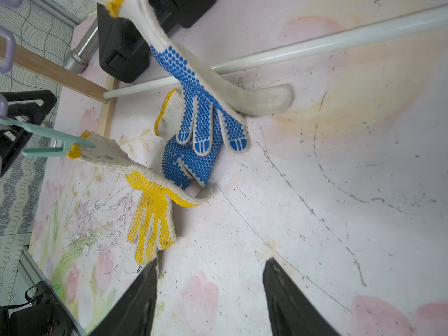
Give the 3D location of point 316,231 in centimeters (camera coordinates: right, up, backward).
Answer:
(8.6, -5.5, -18.5)

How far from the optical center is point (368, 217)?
0.17 metres

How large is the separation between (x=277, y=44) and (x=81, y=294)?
1.753 ft

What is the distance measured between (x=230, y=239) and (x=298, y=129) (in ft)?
0.45

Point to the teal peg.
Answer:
(38, 131)

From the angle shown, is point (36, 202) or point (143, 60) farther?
point (36, 202)

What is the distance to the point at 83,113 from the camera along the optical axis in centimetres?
46.7

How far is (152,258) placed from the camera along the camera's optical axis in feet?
0.85

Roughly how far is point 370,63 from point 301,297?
201 millimetres

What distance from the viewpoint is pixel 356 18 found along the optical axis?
192 mm

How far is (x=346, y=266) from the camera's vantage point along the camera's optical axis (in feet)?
0.56

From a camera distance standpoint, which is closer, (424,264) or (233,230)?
(424,264)

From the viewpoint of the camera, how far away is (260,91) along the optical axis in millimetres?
229

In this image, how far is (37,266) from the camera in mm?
490

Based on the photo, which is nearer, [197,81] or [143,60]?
[197,81]

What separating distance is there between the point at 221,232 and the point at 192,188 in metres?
0.07

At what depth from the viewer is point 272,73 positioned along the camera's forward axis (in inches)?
8.91

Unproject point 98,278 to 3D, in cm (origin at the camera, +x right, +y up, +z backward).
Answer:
(-24.0, -19.5, -34.2)
